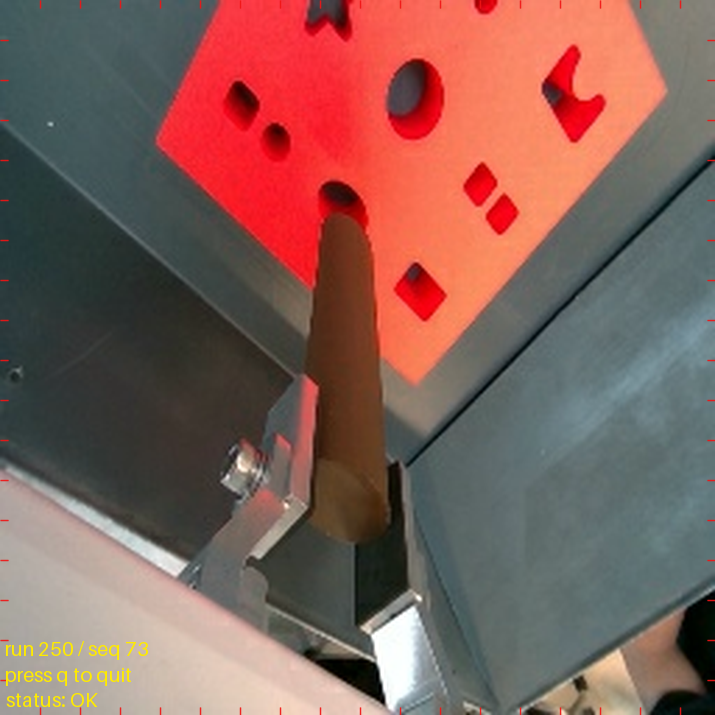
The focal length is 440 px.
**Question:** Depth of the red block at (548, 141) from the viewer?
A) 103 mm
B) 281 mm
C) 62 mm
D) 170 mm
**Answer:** B

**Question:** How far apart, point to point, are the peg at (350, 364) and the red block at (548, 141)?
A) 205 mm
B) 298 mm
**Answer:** A

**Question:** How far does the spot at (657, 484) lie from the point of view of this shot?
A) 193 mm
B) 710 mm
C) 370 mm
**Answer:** C

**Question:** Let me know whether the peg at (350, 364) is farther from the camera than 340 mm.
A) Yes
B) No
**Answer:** B

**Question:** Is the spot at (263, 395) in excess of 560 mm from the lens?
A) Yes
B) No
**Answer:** B

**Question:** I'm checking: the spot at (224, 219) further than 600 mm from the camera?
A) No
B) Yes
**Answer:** A

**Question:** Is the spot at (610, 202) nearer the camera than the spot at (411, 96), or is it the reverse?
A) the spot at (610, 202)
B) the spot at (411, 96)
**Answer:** B

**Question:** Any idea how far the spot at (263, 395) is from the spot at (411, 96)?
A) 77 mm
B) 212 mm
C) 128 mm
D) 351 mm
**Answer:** B

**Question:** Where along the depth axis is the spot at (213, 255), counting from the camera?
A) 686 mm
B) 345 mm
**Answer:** B

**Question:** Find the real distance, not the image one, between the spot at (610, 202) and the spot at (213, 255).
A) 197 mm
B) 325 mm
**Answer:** B

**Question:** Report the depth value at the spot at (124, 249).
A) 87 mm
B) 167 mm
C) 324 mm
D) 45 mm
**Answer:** C

